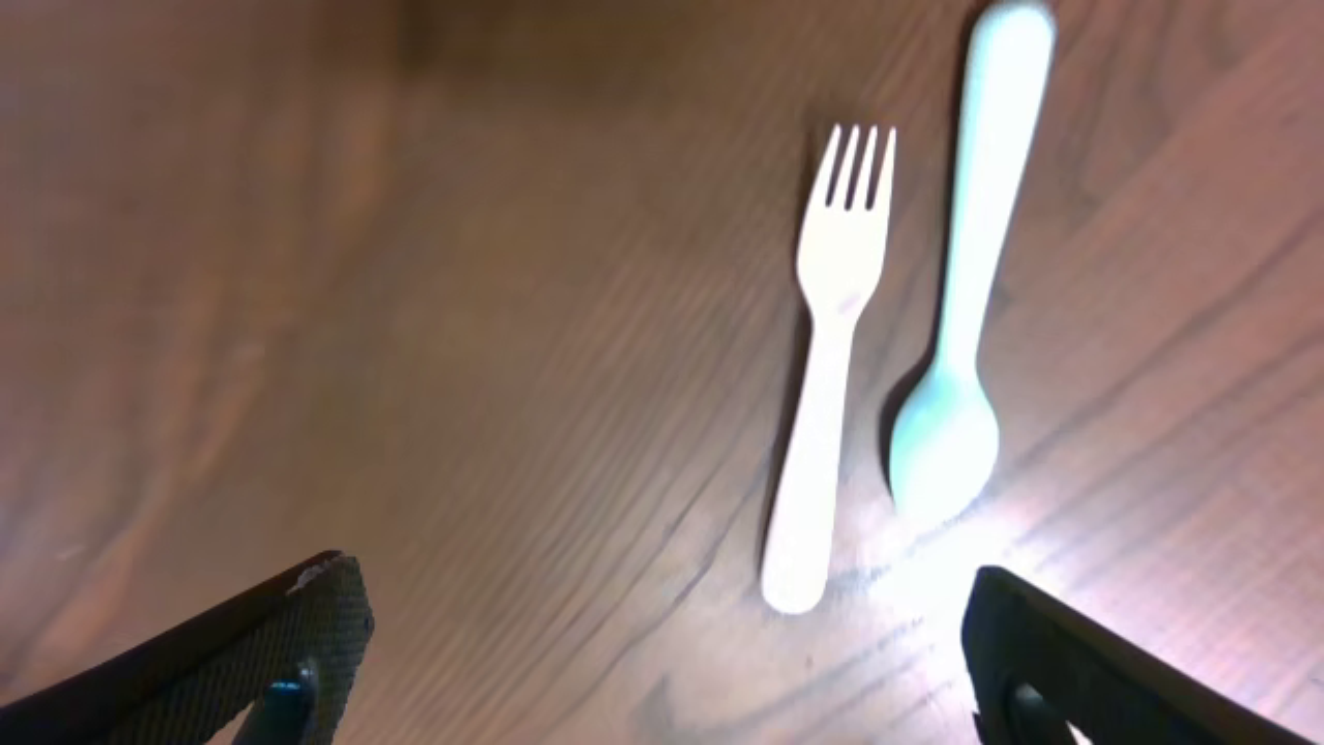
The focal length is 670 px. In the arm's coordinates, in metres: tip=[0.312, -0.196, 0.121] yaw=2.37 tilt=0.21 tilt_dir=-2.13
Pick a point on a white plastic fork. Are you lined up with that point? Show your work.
White plastic fork: at (843, 230)
Where the gripper would land: (676, 388)
Offset right in the image ≈ 0.050 m
Offset up in the image ≈ 0.052 m
Image right, in the arm's axes = (cos(yaw), sin(yaw)) = (cos(2.37), sin(2.37)) = (-0.717, 0.697)
Image up, in the arm's axes = (-sin(yaw), cos(yaw)) = (-0.697, -0.717)
Move = offset right · image right + offset up · image up = 0.050 · (-0.717, 0.697) + 0.052 · (-0.697, -0.717) = (-0.072, -0.002) m
New position = tip + move = (0.312, -0.196) + (-0.072, -0.002) = (0.240, -0.198) m
Distance to move = √((-0.072)² + (-0.002)²) = 0.072 m
Lined up (within 0.02 m)? 0.072 ≥ 0.02, so no
